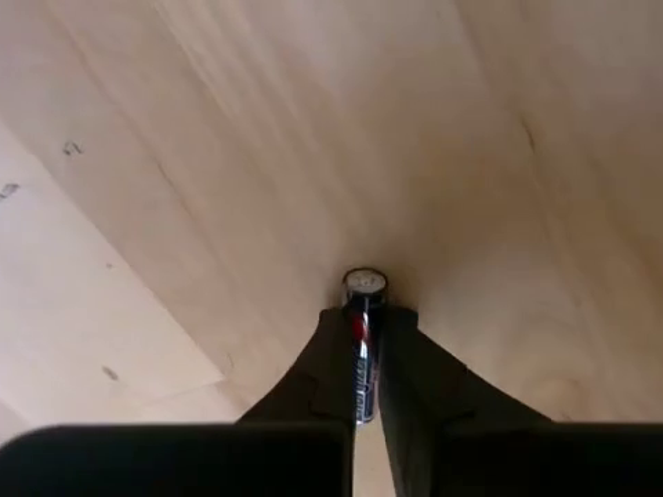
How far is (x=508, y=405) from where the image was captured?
0.202 ft

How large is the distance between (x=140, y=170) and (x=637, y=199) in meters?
0.09

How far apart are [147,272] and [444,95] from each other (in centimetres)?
7.7

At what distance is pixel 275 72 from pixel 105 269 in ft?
0.22

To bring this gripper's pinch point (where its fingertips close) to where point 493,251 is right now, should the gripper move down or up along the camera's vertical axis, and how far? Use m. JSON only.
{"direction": "up", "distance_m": 0.020}

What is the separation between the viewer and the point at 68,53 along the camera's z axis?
8.2cm

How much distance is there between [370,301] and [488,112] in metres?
0.04

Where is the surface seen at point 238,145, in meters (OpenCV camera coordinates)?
(-0.018, -0.020, 0.085)

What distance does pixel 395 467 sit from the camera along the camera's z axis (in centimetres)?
8.6

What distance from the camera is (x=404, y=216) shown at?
3.37 inches

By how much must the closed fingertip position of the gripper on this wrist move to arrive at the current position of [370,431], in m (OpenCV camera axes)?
(0.000, 0.029, 0.011)

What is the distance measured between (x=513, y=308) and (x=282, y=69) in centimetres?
6.4

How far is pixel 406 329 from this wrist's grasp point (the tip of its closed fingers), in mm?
20

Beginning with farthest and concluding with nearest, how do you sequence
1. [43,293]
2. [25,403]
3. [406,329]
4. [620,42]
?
[25,403]
[43,293]
[406,329]
[620,42]

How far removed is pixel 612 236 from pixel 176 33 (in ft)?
0.28

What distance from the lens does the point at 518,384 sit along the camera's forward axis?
0.332 feet

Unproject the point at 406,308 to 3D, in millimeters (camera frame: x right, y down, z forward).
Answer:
(16, 13, 98)

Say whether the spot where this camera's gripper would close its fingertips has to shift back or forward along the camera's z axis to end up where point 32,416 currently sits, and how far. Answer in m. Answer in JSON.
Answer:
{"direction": "forward", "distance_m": 0.041}

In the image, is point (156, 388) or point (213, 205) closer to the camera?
point (213, 205)

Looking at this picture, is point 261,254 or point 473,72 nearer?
point 473,72

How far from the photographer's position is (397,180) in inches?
3.24

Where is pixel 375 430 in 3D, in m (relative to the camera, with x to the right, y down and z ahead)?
(0.012, 0.049, 0.120)

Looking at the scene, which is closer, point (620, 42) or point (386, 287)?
point (620, 42)

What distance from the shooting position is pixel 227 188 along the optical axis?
0.296 feet

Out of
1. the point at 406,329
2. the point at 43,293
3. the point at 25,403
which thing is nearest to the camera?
the point at 406,329

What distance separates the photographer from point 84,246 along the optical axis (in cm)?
10.6

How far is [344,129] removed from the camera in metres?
0.08
